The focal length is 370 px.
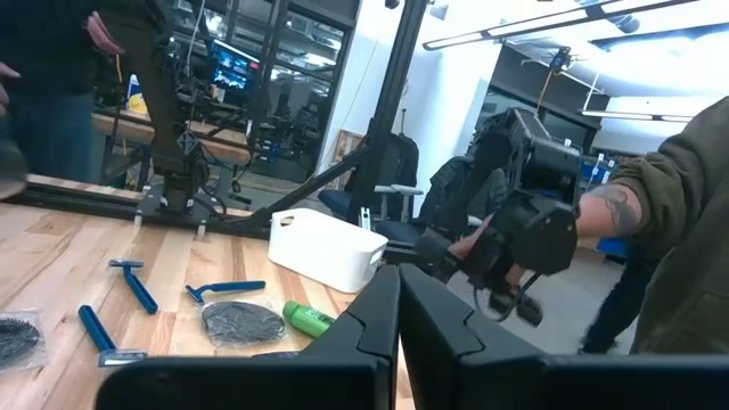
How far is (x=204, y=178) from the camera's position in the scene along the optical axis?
2.319 ft

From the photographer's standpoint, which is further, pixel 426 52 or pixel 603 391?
pixel 426 52

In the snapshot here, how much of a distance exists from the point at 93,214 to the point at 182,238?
15.9 cm

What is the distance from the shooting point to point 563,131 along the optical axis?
4572mm

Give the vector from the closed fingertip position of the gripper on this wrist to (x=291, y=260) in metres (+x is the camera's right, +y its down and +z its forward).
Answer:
(-0.143, 0.072, 0.538)

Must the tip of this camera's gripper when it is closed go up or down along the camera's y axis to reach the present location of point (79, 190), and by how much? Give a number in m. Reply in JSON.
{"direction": "up", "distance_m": 0.052}

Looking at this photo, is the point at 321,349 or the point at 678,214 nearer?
the point at 321,349

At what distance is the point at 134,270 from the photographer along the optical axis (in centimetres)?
50.6

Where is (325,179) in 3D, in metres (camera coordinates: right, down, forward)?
(-0.087, -0.061, 0.776)

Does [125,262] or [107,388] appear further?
[125,262]

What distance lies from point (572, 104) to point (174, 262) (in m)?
5.058

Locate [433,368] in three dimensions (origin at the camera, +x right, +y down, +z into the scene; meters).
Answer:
(0.013, 0.031, 0.071)

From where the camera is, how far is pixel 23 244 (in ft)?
1.608

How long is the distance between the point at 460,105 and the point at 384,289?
4566 millimetres

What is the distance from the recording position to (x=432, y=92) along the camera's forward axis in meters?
4.353

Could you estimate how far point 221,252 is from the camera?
640 mm

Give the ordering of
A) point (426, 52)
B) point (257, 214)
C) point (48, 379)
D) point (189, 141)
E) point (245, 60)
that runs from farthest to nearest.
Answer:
1. point (426, 52)
2. point (245, 60)
3. point (257, 214)
4. point (189, 141)
5. point (48, 379)

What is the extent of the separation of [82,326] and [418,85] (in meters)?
4.376

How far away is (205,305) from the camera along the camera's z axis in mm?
475

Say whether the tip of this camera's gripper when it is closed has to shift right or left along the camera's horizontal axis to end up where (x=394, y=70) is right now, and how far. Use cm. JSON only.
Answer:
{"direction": "right", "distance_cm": 4.6}

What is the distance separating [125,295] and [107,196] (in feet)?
1.161

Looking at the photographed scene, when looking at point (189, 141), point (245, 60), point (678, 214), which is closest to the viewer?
point (678, 214)

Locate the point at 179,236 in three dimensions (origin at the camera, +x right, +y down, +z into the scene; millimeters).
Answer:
(-334, 50, 655)

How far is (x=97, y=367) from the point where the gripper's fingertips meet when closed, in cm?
36.1

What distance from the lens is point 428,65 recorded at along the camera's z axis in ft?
14.127

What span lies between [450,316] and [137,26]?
575 mm

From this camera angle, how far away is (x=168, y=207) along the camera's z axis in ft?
2.269
